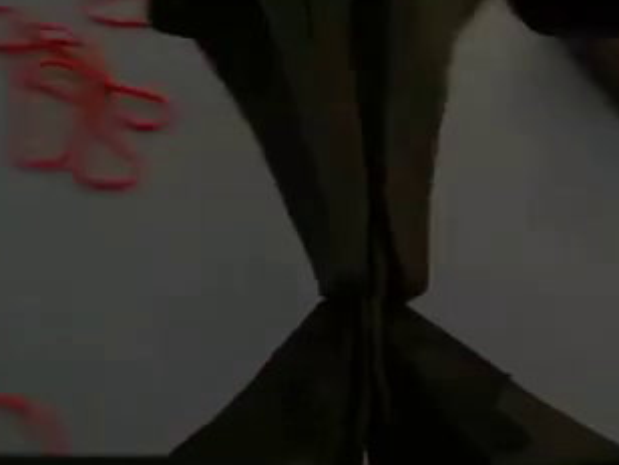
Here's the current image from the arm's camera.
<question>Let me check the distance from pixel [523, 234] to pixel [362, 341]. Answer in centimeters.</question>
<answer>Around 23.1 centimeters.</answer>
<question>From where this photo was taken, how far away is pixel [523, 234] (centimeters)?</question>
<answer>Around 30.2 centimeters.</answer>
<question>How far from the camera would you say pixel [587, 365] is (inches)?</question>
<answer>Around 10.4 inches.</answer>
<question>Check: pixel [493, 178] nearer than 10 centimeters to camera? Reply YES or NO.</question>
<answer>NO.</answer>
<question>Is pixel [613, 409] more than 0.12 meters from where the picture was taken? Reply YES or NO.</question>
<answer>YES.</answer>
